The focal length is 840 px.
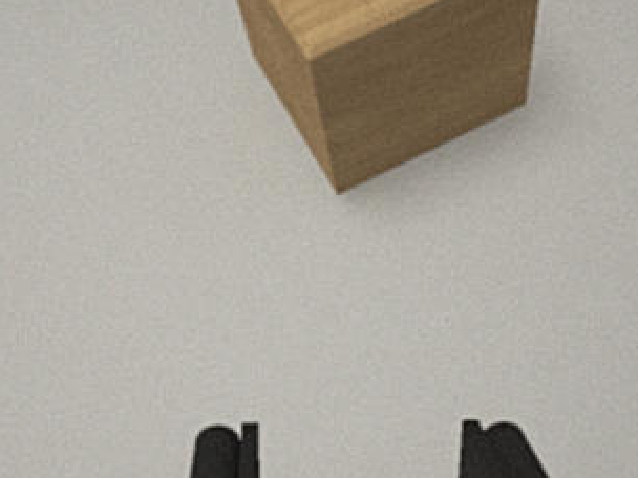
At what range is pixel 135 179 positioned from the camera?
0.20m

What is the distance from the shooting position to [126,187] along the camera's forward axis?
20.1 cm

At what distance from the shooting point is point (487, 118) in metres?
0.19

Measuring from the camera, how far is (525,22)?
0.17 meters

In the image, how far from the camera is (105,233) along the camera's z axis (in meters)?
0.20
